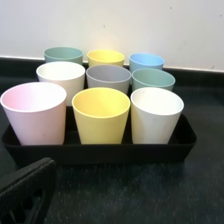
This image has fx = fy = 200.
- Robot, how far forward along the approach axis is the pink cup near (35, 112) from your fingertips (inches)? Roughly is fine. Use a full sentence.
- The forward distance from the fingertips along the tool axis to the pink cup near (35, 112) is 5 inches.
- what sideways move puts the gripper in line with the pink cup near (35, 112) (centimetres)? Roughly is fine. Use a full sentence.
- For the fingers to line up with the pink cup near (35, 112), the hand should shift 13 centimetres left.
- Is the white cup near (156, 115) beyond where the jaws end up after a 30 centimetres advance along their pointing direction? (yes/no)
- no
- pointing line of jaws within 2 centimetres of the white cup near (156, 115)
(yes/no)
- no
